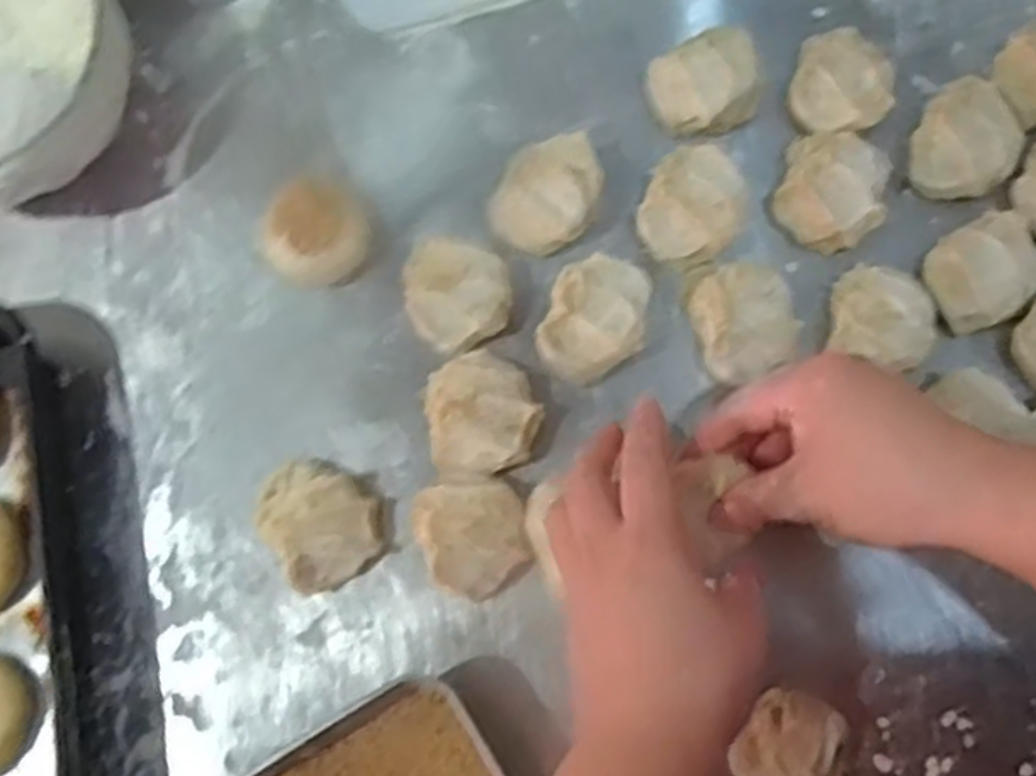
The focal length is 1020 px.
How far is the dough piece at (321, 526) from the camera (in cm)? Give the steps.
Edge pixels: (316, 458), (316, 594)
Real size ≈ 6.5 cm
Apparent size = 594 - 458 = 136 px
Depth = focal length × real size / apparent size = 1020 × 6.5 / 136 = 48.8 cm
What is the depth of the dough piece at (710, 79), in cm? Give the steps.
Edge pixels: (645, 79), (761, 79)
Real size ≈ 6.0 cm
Apparent size = 761 - 645 = 116 px
Depth = focal length × real size / apparent size = 1020 × 6.0 / 116 = 52.8 cm
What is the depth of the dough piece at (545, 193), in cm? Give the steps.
Edge pixels: (545, 139), (545, 256)
Real size ≈ 5.8 cm
Apparent size = 256 - 139 = 117 px
Depth = focal length × real size / apparent size = 1020 × 5.8 / 117 = 50.6 cm
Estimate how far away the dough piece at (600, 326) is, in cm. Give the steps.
Edge pixels: (594, 253), (593, 381)
Real size ≈ 6.3 cm
Apparent size = √((594 - 593)² + (381 - 253)²) = 128 px
Depth = focal length × real size / apparent size = 1020 × 6.3 / 128 = 50.2 cm
